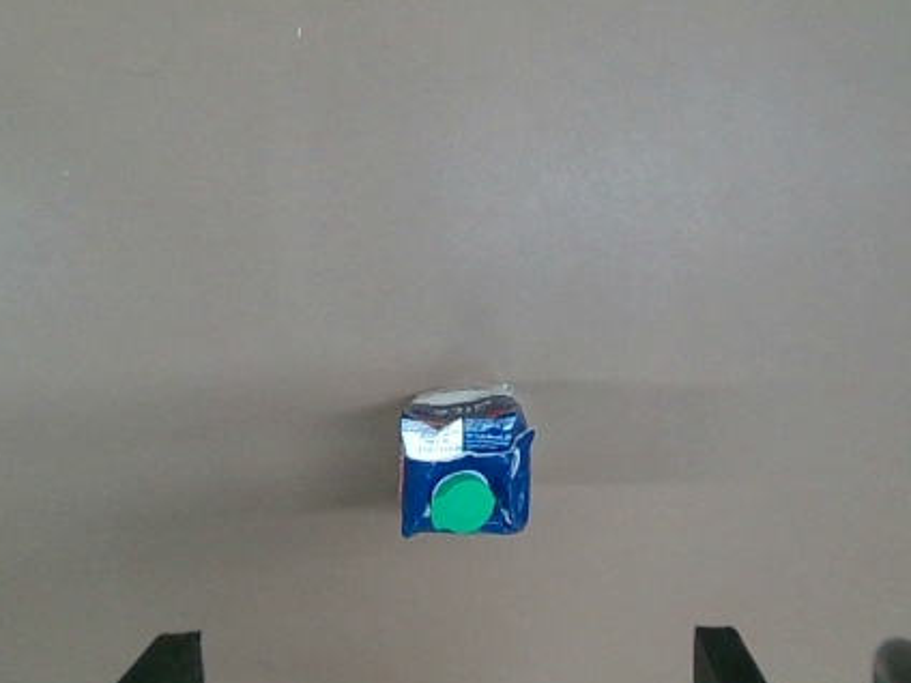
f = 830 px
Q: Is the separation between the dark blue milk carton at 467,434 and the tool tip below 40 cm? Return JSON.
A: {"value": true}
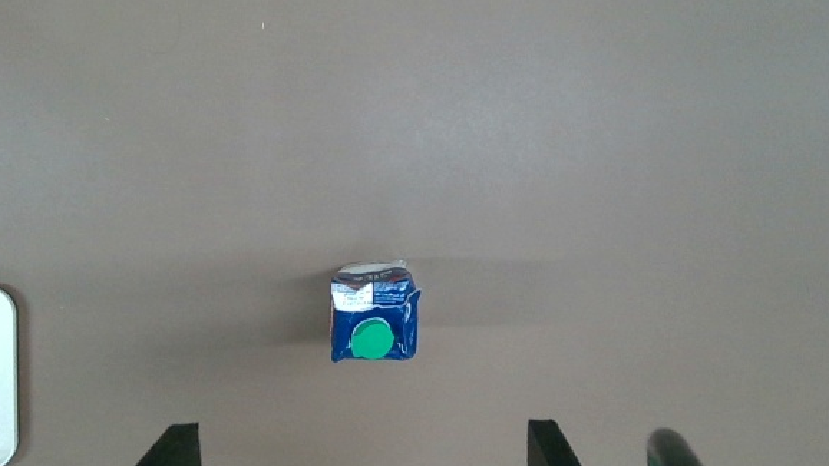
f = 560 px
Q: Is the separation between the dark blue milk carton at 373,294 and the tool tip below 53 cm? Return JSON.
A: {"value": true}
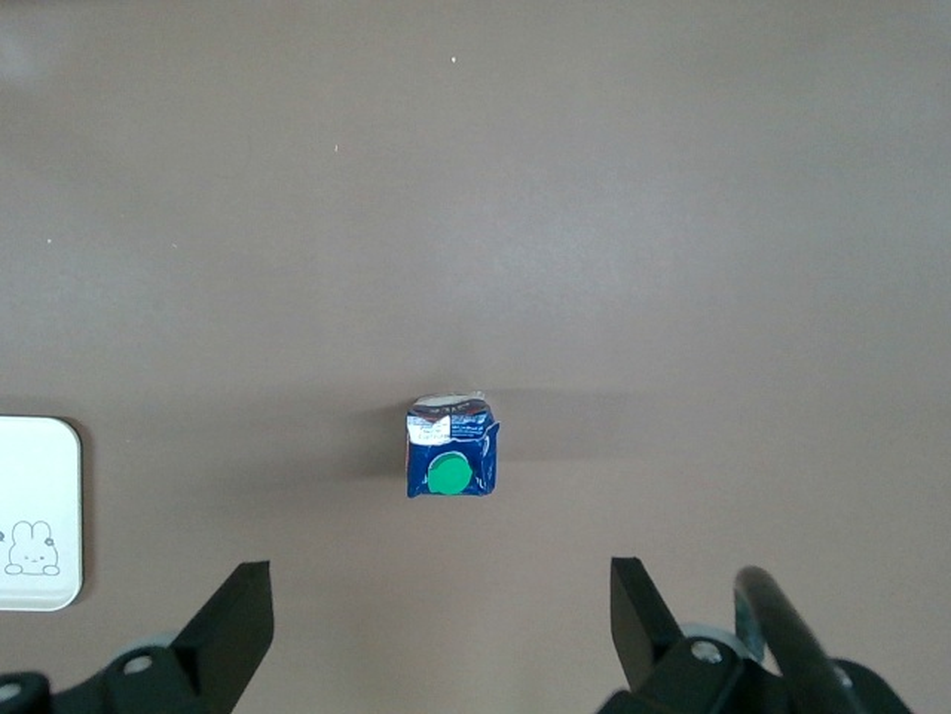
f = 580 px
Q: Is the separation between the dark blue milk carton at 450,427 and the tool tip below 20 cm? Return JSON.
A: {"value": false}
